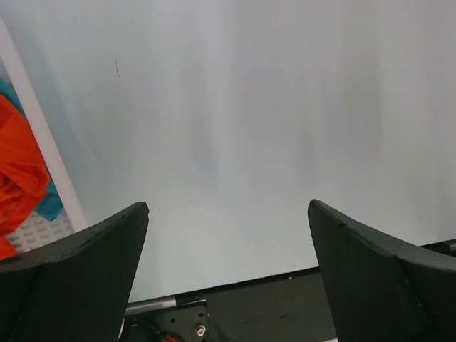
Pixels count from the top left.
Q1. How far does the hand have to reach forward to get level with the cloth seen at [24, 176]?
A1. Approx. 3.9 in.

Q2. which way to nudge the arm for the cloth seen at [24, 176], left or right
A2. Left.

